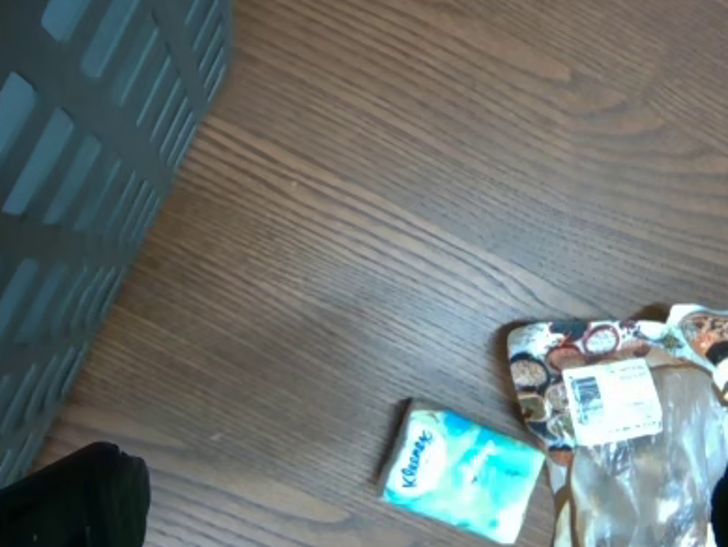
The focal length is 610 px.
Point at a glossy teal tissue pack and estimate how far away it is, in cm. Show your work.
Pixel: (461, 471)
Opposite edges: (395, 448), (529, 496)
Size in the image = sqrt((529 - 395)^2 + (496 - 448)^2) = 142 px
Real size: about 7.5 cm
Distance from the camera = focal length * real size / size in the image = 610 * 7.5 / 142 = 32.2 cm
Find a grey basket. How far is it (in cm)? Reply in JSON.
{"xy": [29, 42], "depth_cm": 12.1}
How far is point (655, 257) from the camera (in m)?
0.367
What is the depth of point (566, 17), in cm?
36.7
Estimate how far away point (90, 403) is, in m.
0.310
